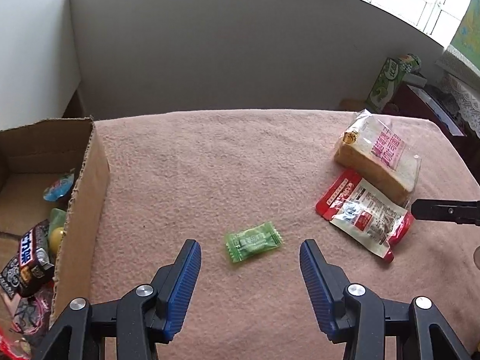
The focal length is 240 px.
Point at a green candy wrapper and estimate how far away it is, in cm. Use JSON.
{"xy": [260, 239], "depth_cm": 19.4}
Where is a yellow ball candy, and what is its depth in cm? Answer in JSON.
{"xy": [57, 234], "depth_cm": 14.0}
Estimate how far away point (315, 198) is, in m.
0.24
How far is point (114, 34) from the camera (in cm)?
47.5
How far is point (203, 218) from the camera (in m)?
0.20
